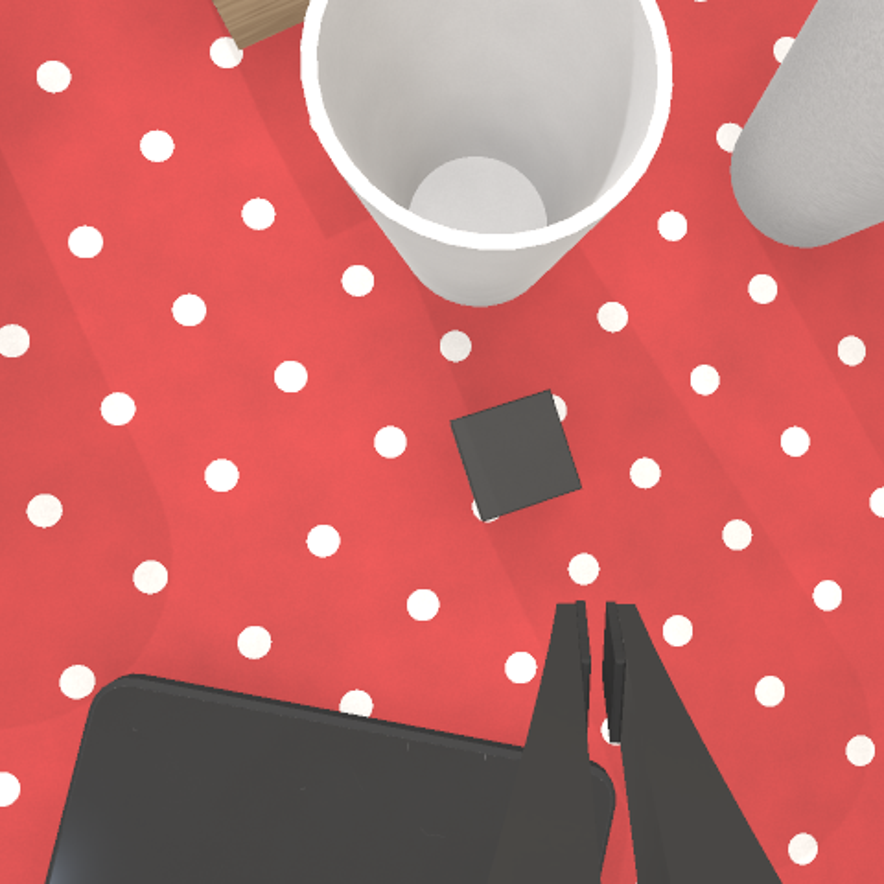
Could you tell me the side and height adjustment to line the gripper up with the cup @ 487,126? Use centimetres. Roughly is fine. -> Shift it 2 cm to the left and 8 cm up.
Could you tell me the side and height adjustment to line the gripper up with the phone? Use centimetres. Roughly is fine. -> Shift it 8 cm to the left and 10 cm down.
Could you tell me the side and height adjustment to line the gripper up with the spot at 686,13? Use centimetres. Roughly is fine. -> Shift it 4 cm to the right and 12 cm up.
